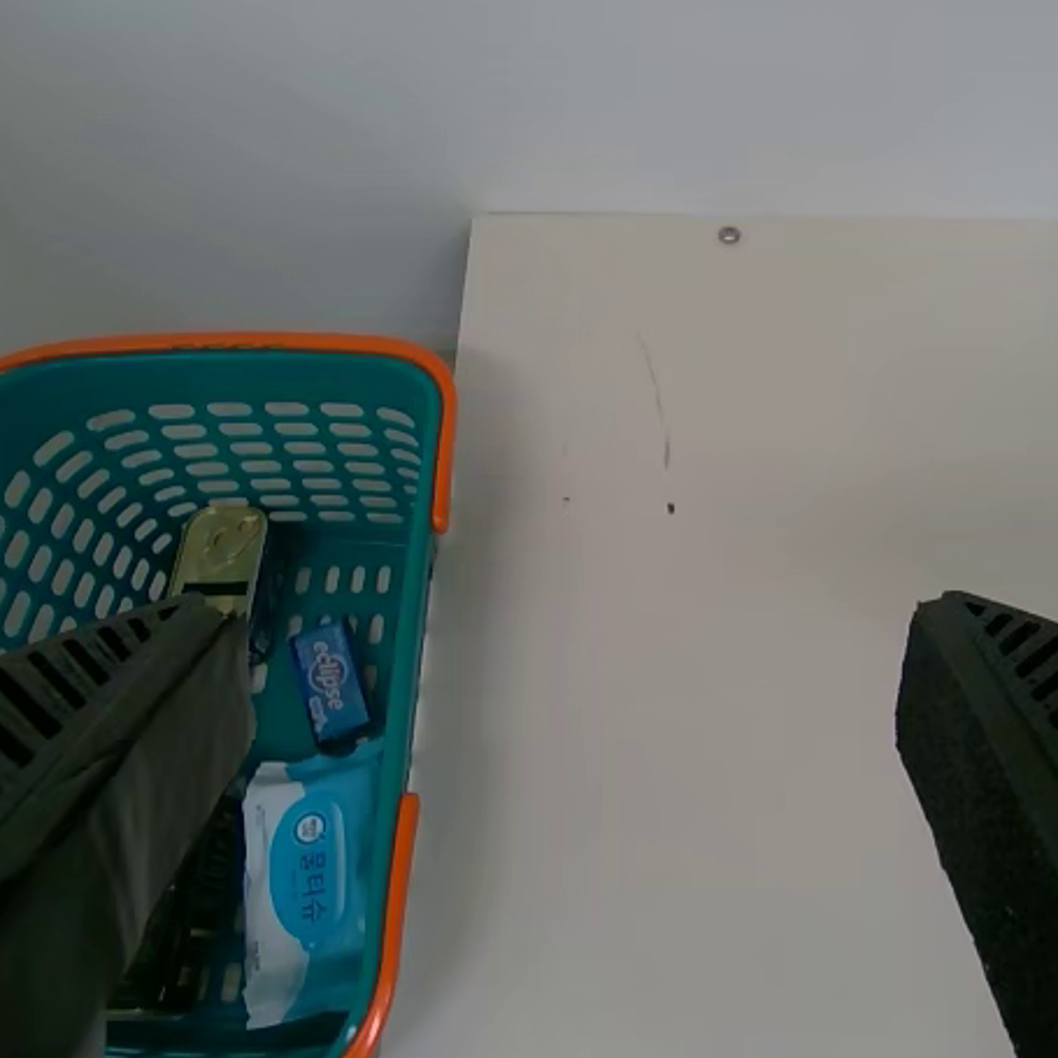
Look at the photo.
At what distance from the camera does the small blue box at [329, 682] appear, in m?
The depth is 0.57 m.
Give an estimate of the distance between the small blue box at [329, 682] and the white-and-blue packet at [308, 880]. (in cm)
Around 13 cm.
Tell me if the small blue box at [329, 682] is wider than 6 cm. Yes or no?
no
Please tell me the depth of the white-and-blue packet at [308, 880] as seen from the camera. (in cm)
Depth: 49 cm.
